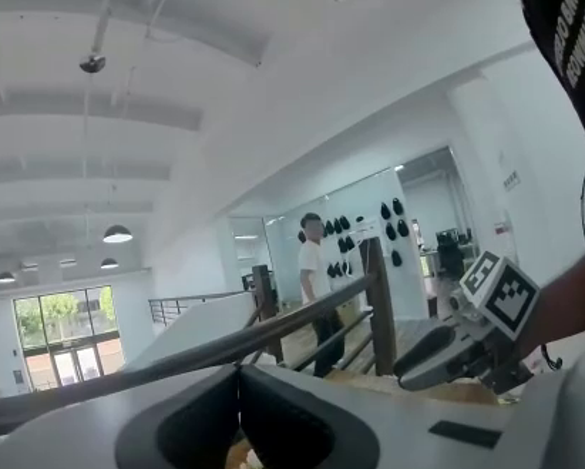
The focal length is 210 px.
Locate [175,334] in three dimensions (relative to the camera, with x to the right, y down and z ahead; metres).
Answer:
(-1.051, 0.929, 1.650)

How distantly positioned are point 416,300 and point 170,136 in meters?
4.640

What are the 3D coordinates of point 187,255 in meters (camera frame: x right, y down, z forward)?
(-2.090, 0.405, 3.926)

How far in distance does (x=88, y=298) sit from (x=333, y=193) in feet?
20.900

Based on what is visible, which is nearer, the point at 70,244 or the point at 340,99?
the point at 340,99

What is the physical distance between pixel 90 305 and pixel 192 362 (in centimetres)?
611.1

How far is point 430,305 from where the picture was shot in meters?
3.090

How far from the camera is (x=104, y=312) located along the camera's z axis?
400.8 cm

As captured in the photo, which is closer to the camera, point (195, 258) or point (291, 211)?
point (195, 258)

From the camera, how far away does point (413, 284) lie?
3.153 meters

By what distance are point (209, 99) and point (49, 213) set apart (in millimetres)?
4116

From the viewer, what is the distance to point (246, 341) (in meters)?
0.609

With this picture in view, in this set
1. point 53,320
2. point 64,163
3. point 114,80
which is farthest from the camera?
point 53,320

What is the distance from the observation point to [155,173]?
144.31 inches

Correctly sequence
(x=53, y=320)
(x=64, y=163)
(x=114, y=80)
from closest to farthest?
1. (x=114, y=80)
2. (x=64, y=163)
3. (x=53, y=320)

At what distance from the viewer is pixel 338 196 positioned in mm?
3888

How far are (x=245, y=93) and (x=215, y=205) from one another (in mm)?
1568

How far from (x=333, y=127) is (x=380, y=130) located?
574 mm

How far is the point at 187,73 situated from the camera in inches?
83.72

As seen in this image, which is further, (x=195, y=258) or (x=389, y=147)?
(x=195, y=258)

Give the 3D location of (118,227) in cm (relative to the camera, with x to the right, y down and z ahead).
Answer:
(-282.6, -19.4, 281.3)

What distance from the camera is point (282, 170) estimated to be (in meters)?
2.279

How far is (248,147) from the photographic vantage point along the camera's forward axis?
248.1 centimetres
